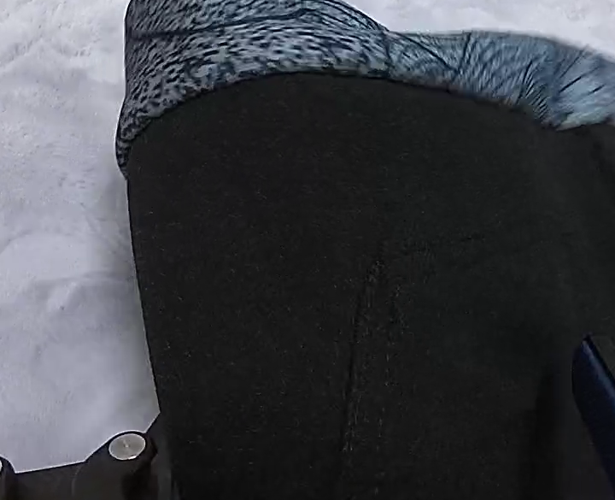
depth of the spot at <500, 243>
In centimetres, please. about 13.5 cm
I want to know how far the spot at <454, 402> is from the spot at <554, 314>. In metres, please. about 0.042 m
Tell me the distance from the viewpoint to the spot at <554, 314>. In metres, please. about 0.132 m
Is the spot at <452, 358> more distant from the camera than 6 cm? yes
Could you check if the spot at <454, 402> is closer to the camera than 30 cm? yes
